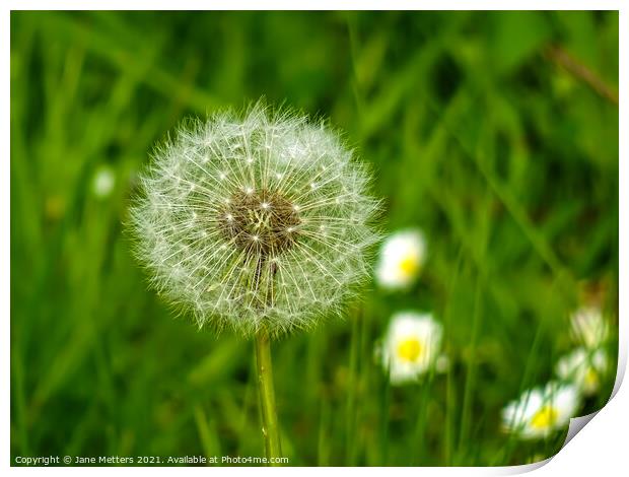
Estimate the true distance between the dandelion seed at pixel (255, 222) and the green stem at pixel (267, 399). A rough figure will do. Use a full sentence.
=> A string stretched from the dandelion seed at pixel (255, 222) to the green stem at pixel (267, 399) would measure 3 centimeters.
Work out how long the white daisy flower at pixel (541, 411) is. A rough figure will do. Use a full sentence.
=> The actual length of the white daisy flower at pixel (541, 411) is close to 2 centimeters.
In the real world, how wide is the dandelion seed at pixel (255, 222)? A rough figure will do. Use a full sentence.
=> The true width of the dandelion seed at pixel (255, 222) is 5 centimeters.
